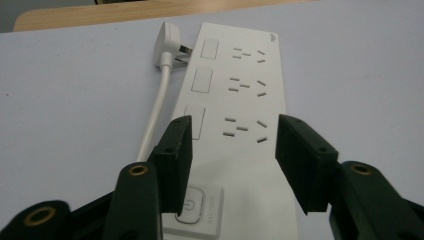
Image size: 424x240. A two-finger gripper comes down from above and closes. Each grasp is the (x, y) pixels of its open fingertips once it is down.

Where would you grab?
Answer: [[149, 92], [182, 93]]

